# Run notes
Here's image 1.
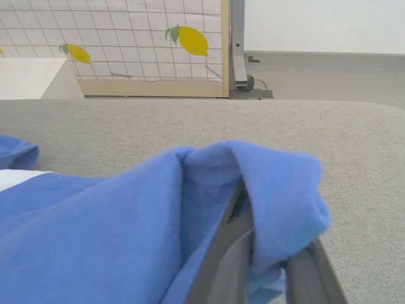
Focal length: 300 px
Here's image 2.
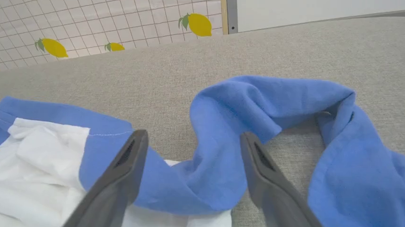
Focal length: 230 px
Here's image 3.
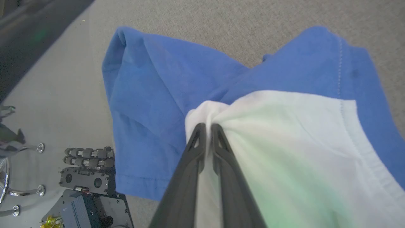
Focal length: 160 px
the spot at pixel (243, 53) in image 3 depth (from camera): 5.4 inches
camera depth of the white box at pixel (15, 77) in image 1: 34.7 inches
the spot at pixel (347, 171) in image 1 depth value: 13.0 inches
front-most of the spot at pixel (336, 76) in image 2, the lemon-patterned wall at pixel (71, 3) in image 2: the spot at pixel (336, 76) in image 2
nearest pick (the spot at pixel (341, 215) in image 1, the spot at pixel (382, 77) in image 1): the spot at pixel (341, 215) in image 1
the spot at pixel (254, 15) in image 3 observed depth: 5.6 inches
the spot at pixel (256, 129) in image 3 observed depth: 4.1 inches
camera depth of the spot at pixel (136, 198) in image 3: 6.2 inches
